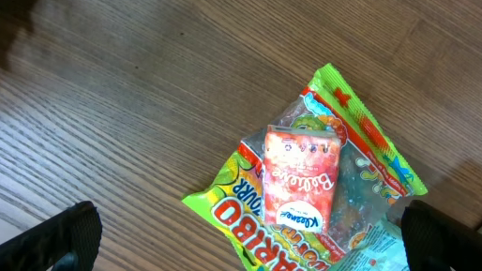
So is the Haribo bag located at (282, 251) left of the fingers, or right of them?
right

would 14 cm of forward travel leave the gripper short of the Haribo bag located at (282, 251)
No.

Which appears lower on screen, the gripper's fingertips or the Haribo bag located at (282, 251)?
The Haribo bag located at (282, 251).

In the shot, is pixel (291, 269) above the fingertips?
No.

